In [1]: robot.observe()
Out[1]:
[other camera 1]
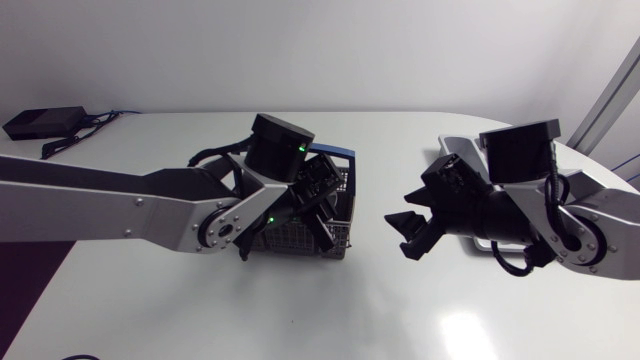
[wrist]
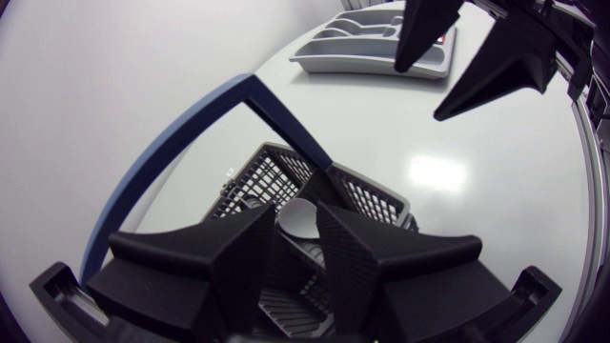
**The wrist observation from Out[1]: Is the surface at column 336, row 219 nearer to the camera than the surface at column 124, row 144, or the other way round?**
surface at column 336, row 219

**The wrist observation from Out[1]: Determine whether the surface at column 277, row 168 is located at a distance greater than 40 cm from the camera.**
Nope

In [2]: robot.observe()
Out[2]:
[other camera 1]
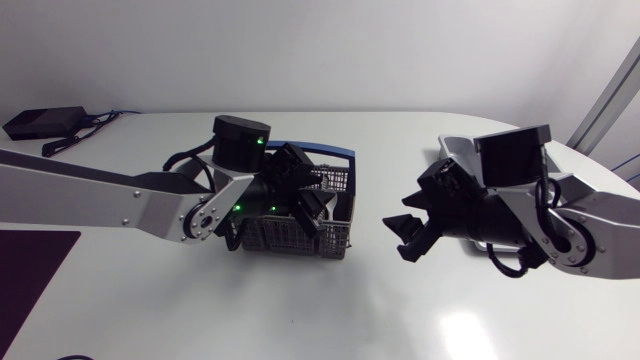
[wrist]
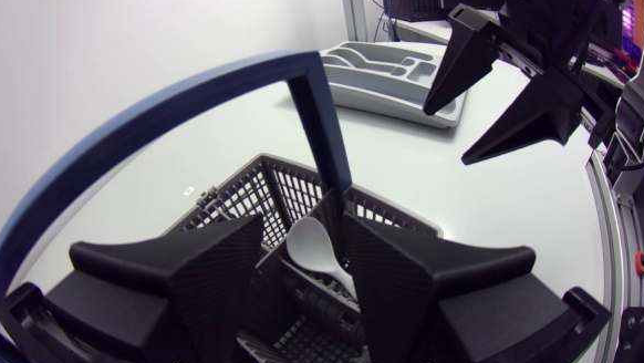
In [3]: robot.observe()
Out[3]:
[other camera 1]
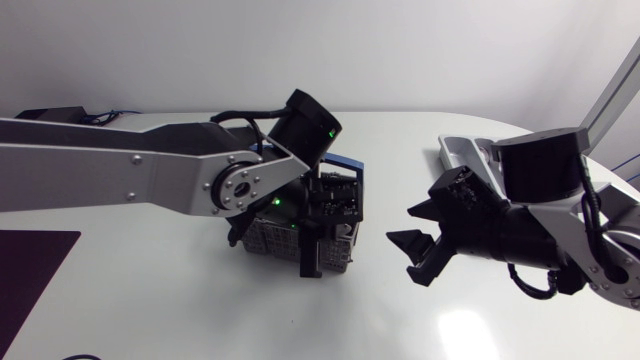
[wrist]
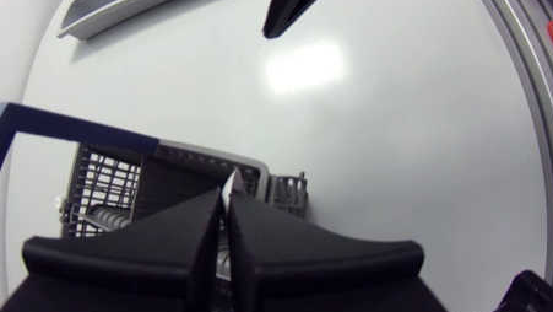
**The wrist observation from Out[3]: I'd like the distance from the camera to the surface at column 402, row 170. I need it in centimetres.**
21.5

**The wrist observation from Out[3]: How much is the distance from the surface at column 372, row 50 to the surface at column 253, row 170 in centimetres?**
18.6

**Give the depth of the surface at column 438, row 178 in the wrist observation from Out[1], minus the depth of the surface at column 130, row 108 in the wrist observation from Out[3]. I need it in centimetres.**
-10.1

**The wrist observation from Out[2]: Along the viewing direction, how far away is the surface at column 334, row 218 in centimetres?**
16.6

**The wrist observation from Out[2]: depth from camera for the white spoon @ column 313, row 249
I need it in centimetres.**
14.6

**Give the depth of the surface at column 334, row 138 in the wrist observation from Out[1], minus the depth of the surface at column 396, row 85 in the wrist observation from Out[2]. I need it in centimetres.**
-10.0

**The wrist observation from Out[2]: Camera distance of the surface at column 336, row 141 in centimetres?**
13.0

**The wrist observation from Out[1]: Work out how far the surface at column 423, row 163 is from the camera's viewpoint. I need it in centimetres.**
23.7

